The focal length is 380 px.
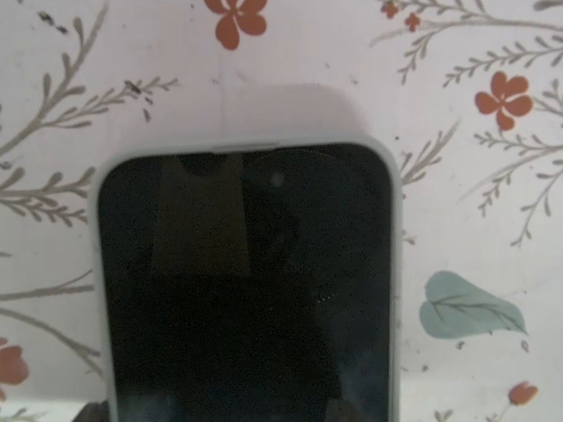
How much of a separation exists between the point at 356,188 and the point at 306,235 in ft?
0.055

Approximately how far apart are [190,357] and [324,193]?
0.176 feet

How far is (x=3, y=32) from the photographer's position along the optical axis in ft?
0.262

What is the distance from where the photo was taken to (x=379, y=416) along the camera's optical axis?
11.3 centimetres

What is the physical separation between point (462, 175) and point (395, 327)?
43 millimetres

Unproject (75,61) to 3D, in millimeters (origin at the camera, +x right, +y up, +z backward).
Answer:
(-50, 34, -84)

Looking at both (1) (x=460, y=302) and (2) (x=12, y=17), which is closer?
(2) (x=12, y=17)

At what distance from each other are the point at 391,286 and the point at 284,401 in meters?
0.042

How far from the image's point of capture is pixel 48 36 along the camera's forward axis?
8.2cm

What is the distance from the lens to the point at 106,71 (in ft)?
0.283

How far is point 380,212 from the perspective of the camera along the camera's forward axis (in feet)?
0.340

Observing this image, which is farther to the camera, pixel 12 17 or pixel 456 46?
pixel 456 46

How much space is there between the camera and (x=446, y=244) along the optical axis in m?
0.112

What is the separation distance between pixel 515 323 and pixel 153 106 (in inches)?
4.52

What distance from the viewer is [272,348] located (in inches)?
4.02

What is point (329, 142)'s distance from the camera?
99 millimetres

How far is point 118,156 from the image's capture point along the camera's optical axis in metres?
0.088

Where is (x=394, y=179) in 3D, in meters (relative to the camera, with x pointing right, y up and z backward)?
(0.028, 0.008, -0.105)

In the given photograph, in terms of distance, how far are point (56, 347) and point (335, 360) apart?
2.97 inches

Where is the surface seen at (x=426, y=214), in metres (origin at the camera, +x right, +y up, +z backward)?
(0.038, -0.001, -0.109)
